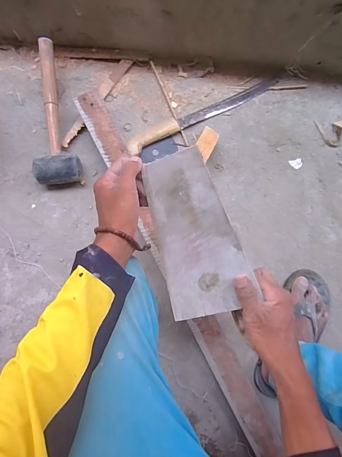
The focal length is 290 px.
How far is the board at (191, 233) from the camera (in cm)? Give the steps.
Endpoints: (181, 150), (219, 314)
True size ≈ 21.7 cm
Apparent size = √((219 - 181)² + (314 - 150)²) = 168 px
Distance = focal length × true size / apparent size = 290 × 21.7 / 168 = 37.5 cm
